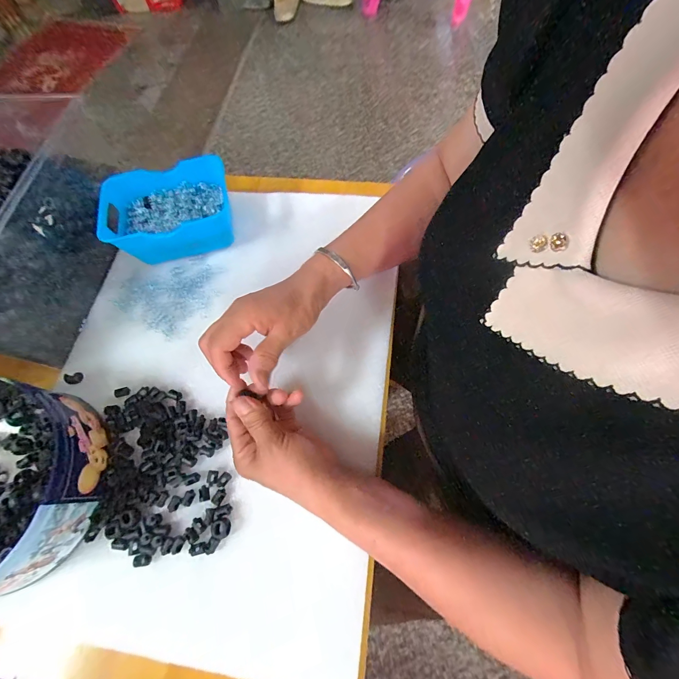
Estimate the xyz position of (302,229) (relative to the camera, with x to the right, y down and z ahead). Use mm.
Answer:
(-50, -149, 461)

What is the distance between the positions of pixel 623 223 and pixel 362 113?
53.49 inches

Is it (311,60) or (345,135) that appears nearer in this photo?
(345,135)

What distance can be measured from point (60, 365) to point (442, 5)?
198.6 cm

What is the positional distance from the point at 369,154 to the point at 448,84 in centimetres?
48.2

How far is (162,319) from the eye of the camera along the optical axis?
0.407 metres

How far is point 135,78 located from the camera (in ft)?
3.923

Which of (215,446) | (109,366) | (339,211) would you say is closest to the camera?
(215,446)

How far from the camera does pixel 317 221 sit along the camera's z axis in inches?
18.15

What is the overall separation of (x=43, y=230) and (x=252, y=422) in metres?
0.311

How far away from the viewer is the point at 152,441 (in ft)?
1.137

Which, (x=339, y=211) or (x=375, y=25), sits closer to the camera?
(x=339, y=211)

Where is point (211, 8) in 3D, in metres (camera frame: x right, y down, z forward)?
(-0.531, -1.371, 1.410)

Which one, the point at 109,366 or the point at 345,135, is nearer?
the point at 109,366

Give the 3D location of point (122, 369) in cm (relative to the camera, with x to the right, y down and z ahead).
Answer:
(-24.9, 3.5, 39.0)

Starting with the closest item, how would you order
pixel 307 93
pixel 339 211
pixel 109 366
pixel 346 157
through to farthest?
pixel 109 366
pixel 339 211
pixel 346 157
pixel 307 93

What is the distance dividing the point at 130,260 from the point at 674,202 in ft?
1.645

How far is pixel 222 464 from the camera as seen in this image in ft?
1.123

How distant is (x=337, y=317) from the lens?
1.300ft

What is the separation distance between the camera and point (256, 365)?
0.291m

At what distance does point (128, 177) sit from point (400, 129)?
1109mm

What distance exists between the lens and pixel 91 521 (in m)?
0.326

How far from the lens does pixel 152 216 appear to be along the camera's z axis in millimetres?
428
